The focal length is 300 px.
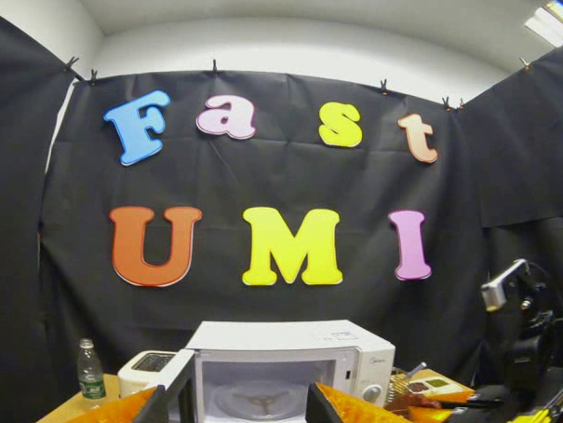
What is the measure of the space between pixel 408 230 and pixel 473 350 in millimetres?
680

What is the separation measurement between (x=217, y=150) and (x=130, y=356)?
86.8cm

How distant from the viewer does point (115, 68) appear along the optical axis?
1.09m

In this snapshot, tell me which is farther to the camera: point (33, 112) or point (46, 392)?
point (33, 112)

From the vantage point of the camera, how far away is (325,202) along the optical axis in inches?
42.49

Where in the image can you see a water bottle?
(90, 373)

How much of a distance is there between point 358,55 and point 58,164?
4.933 feet

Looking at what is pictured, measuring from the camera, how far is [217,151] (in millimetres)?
1043

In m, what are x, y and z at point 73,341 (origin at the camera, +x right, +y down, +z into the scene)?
(-0.702, 0.474, 0.730)

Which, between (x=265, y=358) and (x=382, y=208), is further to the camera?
(x=382, y=208)

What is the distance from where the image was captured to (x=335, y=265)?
1.01 meters

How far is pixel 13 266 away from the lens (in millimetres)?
622

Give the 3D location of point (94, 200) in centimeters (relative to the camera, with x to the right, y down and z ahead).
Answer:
(-64.0, -6.6, 88.6)

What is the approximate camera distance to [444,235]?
1.09 meters

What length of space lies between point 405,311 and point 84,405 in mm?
1089

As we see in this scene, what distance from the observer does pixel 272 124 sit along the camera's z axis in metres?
1.11

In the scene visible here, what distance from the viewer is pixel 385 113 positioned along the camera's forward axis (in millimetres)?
1244
